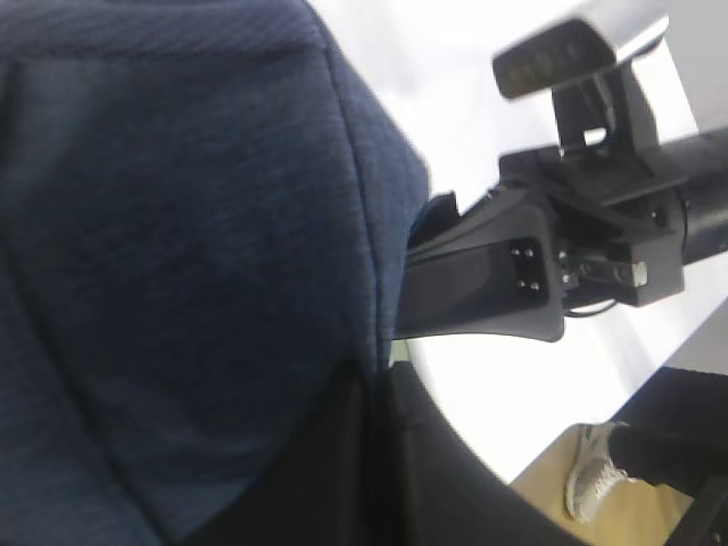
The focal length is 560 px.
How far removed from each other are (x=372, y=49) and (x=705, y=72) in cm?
59.2

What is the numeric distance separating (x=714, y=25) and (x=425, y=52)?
548 millimetres

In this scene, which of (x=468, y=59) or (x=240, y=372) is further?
(x=468, y=59)

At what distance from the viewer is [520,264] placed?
0.620ft

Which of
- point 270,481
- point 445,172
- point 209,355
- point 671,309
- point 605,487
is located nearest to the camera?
point 270,481

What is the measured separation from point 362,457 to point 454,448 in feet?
0.048

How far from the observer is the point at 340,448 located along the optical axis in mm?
83

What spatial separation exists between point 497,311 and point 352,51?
285 millimetres

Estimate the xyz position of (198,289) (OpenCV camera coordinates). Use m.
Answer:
(-0.033, 0.007, 0.112)

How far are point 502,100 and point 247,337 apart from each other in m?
0.452

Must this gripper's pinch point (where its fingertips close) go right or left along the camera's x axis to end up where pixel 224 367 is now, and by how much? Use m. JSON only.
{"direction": "left", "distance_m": 0.032}

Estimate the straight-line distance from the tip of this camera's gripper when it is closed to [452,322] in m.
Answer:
0.071

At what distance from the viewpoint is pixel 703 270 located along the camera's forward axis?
703mm

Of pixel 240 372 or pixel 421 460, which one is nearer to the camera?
pixel 421 460

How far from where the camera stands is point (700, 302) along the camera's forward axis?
27.03 inches

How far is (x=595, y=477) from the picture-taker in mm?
1155

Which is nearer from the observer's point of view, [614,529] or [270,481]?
[270,481]

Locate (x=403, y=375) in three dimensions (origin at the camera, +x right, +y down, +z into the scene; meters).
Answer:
(0.008, 0.023, 0.108)

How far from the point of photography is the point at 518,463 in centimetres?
46.6

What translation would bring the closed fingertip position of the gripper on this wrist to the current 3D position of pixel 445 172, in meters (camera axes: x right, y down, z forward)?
(0.064, -0.102, 0.336)

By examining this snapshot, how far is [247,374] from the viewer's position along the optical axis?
11.8 centimetres

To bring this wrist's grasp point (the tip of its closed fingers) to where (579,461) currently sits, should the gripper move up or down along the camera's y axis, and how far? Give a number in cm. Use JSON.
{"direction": "down", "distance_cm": 40.3}

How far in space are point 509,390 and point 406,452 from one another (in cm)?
41.4

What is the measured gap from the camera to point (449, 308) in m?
0.184

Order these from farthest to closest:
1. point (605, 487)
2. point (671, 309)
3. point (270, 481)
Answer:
point (605, 487) → point (671, 309) → point (270, 481)

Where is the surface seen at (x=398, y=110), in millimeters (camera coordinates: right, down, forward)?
(27, -111, 433)

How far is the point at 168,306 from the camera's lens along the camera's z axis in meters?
0.113
